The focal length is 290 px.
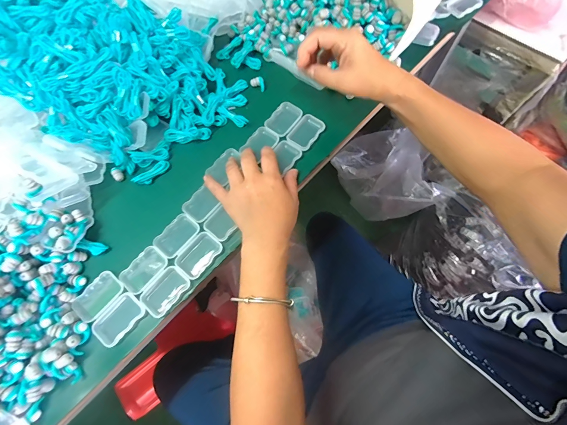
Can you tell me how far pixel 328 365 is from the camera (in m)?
0.450

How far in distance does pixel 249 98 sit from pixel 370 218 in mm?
711

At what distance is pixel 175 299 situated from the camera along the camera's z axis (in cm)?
34.8

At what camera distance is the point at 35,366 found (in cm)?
30.3

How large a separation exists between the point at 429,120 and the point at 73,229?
444 millimetres

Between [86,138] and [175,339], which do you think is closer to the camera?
[86,138]

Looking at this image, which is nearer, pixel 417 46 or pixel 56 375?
pixel 56 375

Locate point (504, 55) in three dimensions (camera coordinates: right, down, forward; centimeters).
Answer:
(46.9, -33.3, 62.5)

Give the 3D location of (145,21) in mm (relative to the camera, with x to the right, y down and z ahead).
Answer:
(-196, -273, 420)

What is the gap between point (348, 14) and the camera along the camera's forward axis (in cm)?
43.4

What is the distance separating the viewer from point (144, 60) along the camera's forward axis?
0.403 metres

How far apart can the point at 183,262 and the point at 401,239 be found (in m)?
0.892

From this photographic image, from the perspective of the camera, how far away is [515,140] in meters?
0.330

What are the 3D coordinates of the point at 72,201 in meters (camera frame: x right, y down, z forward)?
(-0.262, -0.014, 0.365)

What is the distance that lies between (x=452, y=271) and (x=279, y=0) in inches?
31.60

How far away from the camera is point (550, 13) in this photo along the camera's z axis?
54.8cm

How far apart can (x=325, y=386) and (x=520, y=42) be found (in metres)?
0.750

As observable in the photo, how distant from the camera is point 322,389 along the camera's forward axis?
410mm

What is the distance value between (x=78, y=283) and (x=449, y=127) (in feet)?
1.561

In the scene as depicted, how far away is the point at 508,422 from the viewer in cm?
19.5

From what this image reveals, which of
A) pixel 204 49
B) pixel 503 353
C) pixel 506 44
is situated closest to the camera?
pixel 503 353

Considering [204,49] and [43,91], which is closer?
[43,91]

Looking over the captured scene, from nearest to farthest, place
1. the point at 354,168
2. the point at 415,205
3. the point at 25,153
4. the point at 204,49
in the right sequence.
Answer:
the point at 25,153
the point at 204,49
the point at 415,205
the point at 354,168
